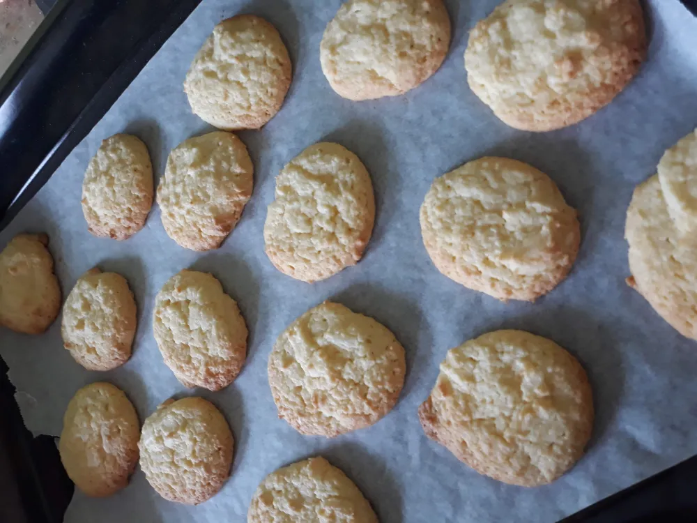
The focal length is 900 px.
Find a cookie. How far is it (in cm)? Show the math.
Position in the image: (511, 407)
Endpoints: (435, 385), (592, 429)
Apparent size = √((592 − 435)² + (429 − 385)²) = 163 px
Physical size ≈ 6.2 cm
Depth = focal length × physical size ÷ apparent size = 900 × 6.2 ÷ 163 = 34.2 cm
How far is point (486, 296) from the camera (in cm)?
35.9
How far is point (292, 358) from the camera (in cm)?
39.2
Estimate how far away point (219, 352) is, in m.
0.410
